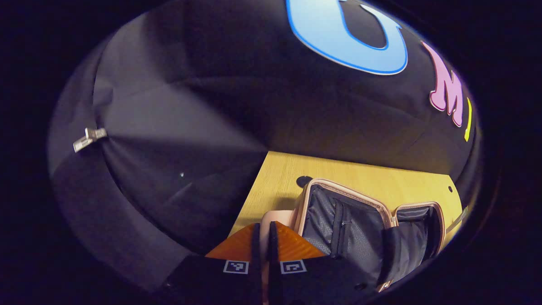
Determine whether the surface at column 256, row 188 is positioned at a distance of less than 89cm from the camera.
yes
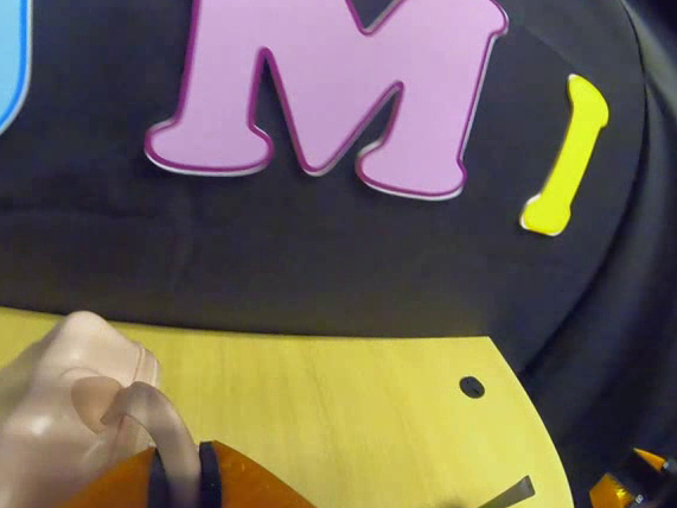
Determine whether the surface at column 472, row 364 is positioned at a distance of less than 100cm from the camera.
yes
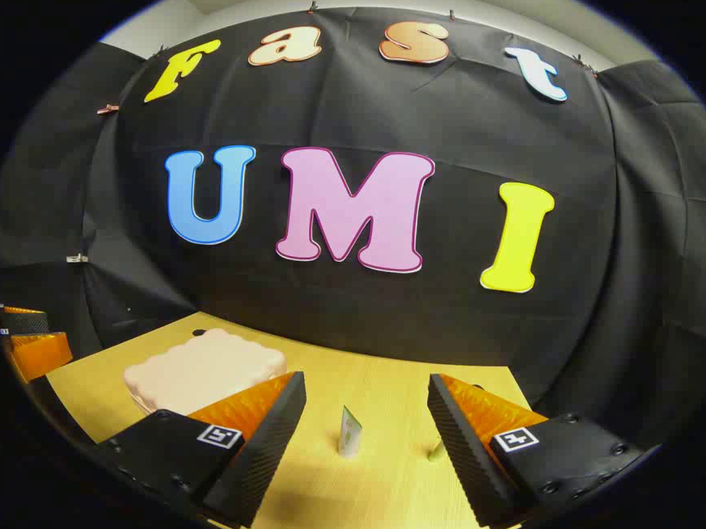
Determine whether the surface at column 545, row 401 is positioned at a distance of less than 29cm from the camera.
no
